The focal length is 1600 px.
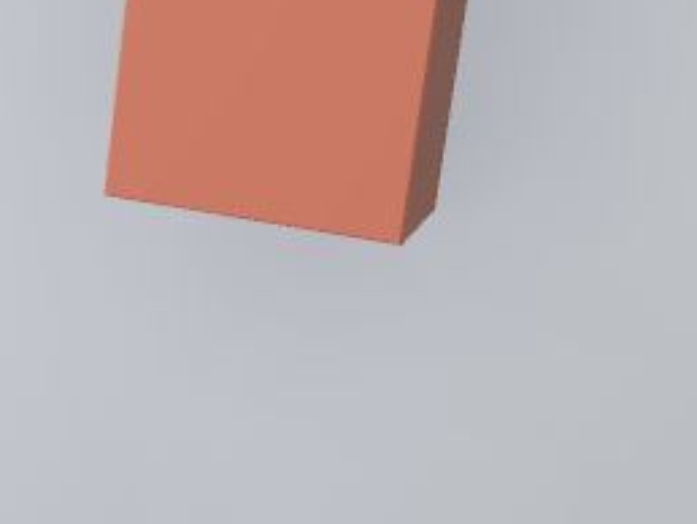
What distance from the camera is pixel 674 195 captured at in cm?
23.1

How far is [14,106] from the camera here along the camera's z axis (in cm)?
24.5

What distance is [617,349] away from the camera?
0.235 meters

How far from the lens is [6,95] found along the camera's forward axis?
9.64 inches

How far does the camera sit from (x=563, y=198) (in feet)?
0.765

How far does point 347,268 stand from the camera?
240mm

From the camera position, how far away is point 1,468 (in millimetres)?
255

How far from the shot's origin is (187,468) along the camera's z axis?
0.819 feet

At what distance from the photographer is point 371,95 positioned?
19.7 centimetres
